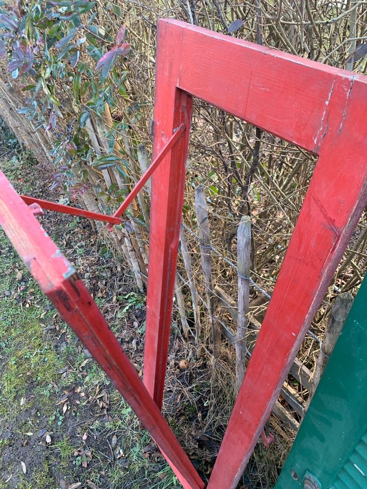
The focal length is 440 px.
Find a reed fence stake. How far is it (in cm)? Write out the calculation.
Position in the image: (242, 295)
Edge pixels: (238, 389), (245, 215)
Size in pixels = sqrt((245 - 238)**2 + (389 - 215)**2) = 174 px
True size ~ 52.5 cm
Depth = focal length * true size / size in pixels = 440 * 52.5 / 174 = 132.8 cm
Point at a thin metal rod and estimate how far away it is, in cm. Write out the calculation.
Position in the image: (149, 172)
Edge pixels: (108, 228), (184, 125)
Size in pixels = sqrt((184 - 108)**2 + (228 - 125)**2) = 128 px
True size ~ 33.1 cm
Depth = focal length * true size / size in pixels = 440 * 33.1 / 128 = 113.8 cm
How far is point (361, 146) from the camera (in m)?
0.758
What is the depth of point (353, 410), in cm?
105.7
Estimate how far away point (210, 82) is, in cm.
96.6
